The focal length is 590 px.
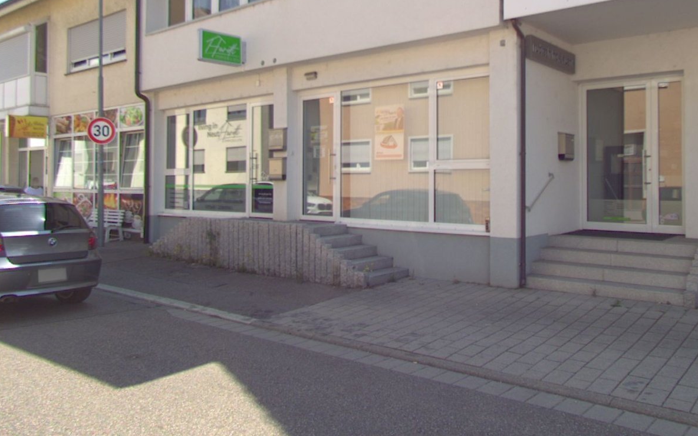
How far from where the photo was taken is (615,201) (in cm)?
901

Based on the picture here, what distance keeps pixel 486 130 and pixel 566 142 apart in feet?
4.06

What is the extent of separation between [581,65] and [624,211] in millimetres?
2327

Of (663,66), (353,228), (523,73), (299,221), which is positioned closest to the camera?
(523,73)

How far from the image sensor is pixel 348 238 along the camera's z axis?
9696mm

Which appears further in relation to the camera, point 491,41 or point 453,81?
point 453,81

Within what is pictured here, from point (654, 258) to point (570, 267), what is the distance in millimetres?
1047

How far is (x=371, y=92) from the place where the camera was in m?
10.0

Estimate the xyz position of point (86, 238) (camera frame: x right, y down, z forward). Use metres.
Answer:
(-3.18, 0.23, 7.41)

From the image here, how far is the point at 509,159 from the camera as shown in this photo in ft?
25.4

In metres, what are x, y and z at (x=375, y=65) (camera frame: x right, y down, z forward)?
(0.43, -2.40, 9.34)

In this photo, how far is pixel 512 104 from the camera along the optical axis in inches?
301

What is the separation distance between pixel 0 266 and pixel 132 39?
917 centimetres

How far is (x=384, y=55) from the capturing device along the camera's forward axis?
361 inches

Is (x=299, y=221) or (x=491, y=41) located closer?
(x=491, y=41)

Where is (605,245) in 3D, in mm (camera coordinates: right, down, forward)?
(3535, 374, 7982)

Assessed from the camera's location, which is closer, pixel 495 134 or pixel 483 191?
pixel 495 134

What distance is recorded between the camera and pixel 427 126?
9.28 metres

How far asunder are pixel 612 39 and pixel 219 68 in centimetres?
715

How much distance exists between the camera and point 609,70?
28.4ft

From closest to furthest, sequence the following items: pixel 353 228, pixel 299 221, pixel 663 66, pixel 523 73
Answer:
1. pixel 523 73
2. pixel 663 66
3. pixel 353 228
4. pixel 299 221

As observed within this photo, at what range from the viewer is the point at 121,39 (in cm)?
1476

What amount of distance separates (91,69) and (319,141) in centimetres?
874
